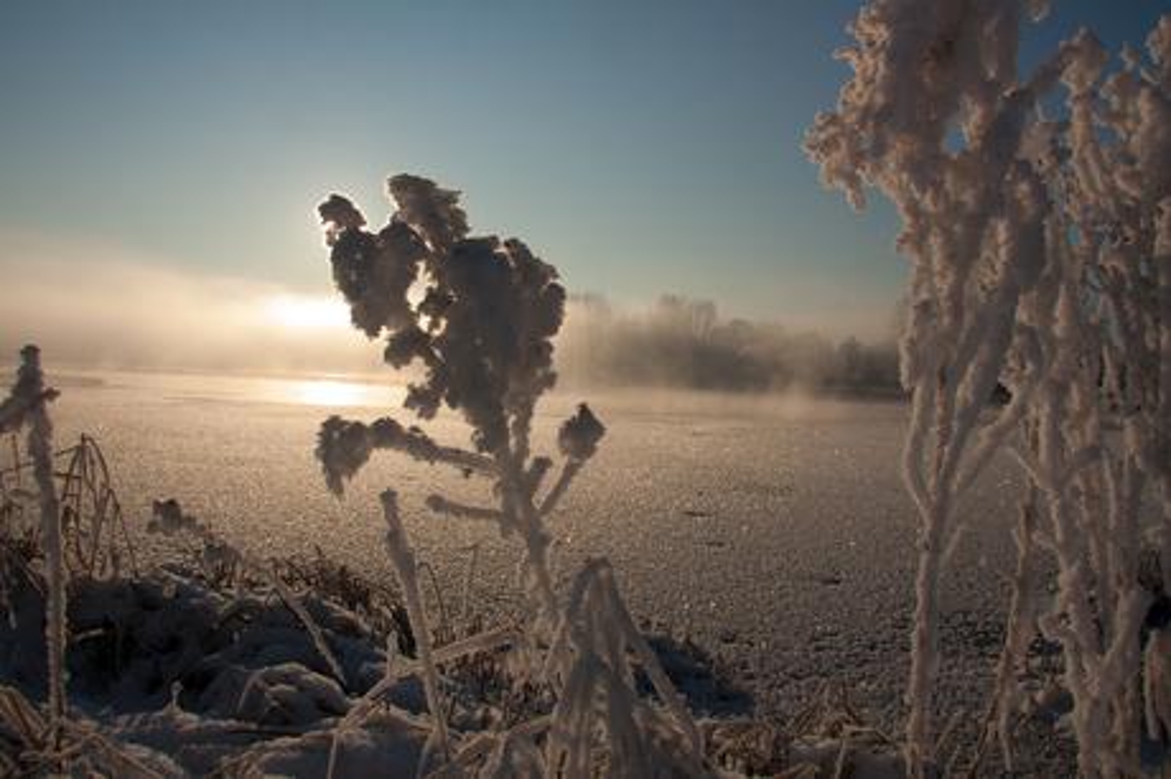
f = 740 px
The dried plant stem seen at (x=416, y=614) appears at a camera distance of 0.603 m.
